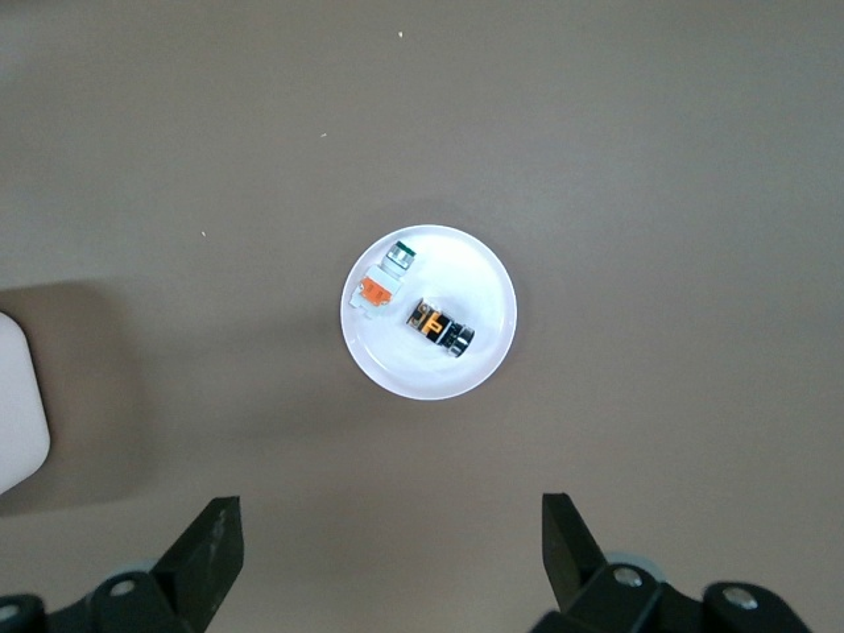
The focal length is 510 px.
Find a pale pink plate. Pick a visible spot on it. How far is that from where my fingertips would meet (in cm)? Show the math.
Where the fingertips would meet: at (391, 504), depth ≈ 16.4 cm
Pale pink plate: at (422, 372), depth ≈ 55.7 cm
Ahead = object depth - fingertip depth = 55.7 - 16.4 = 39.3 cm
Right of the fingertips ≈ 0.8 cm
Down from the fingertips ≈ -0.1 cm
Distance = √(ahead² + right² + down²) = √(39.3² + 0.8² + (-0.1)²) = 39.3 cm
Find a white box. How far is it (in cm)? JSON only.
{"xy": [16, 396], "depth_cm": 53.1}
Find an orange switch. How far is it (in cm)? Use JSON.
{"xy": [439, 327], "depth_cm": 51.9}
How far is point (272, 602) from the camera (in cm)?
59.5
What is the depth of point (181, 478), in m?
0.581
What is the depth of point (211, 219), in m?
0.548
